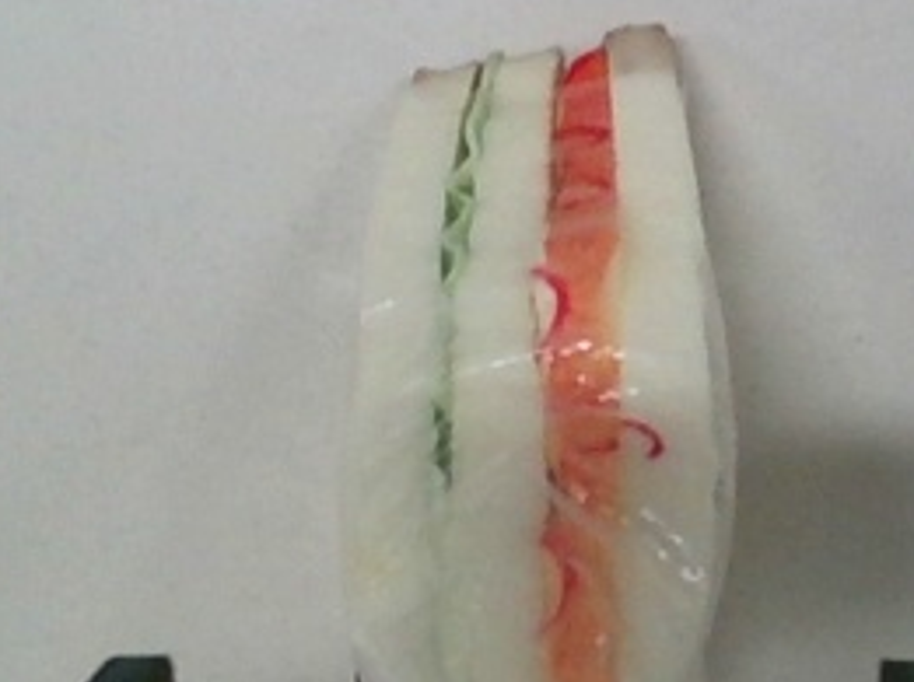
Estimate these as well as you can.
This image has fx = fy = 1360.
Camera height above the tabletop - 0.240 metres
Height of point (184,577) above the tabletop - 0.000 metres
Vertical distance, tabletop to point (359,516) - 0.064 metres
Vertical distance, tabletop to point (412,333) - 0.044 metres
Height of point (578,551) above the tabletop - 0.074 metres
